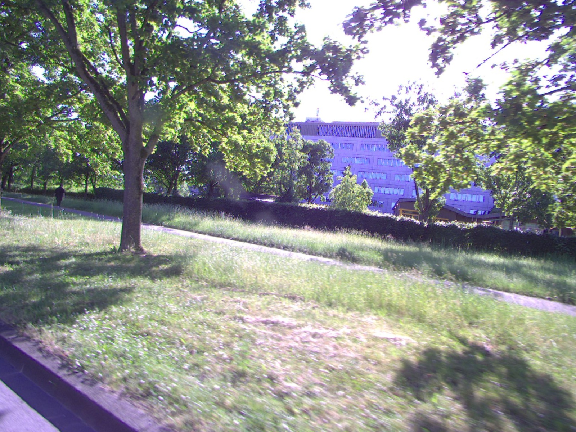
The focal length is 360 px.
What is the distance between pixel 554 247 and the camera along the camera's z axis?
24.6m

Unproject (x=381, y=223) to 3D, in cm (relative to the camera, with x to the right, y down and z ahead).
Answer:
(782, 56, 2914)

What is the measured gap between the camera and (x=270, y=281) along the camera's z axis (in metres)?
6.79

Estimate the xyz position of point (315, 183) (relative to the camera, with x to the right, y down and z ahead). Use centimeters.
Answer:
(338, -384, 4351)

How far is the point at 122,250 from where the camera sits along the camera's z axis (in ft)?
29.0

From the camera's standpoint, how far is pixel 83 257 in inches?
302

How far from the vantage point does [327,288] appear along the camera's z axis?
634 centimetres

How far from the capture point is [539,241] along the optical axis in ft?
81.7

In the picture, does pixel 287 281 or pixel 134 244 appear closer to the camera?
pixel 287 281

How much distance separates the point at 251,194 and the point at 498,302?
1417 inches

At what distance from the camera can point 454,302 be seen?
5.66m

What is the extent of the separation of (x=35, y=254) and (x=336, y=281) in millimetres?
6197

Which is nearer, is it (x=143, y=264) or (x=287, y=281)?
(x=287, y=281)

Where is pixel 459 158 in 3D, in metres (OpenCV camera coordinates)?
(3.99, -1.28, 8.07)

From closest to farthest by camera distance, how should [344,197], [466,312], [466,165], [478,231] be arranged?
[466,312], [466,165], [478,231], [344,197]

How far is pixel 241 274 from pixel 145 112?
4822mm

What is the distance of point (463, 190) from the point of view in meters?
8.07

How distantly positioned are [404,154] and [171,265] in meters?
5.66

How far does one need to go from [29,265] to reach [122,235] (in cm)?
272

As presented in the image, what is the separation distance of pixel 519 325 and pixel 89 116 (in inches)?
472

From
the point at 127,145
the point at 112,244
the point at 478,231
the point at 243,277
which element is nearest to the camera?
the point at 243,277

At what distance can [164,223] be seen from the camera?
69.4 feet

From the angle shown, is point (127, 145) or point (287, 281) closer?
point (287, 281)
